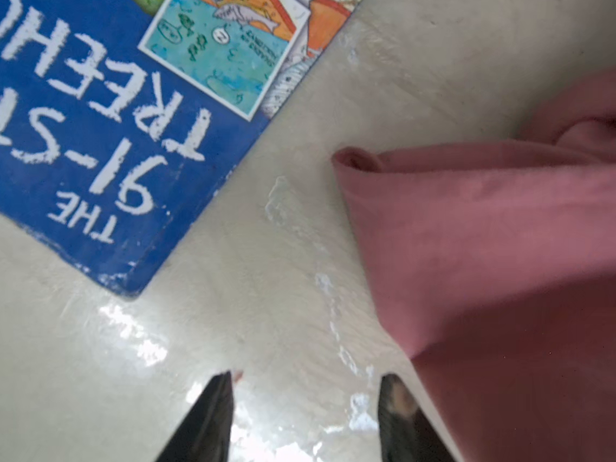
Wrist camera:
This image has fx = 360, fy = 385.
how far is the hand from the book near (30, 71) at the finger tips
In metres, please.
0.112 metres.
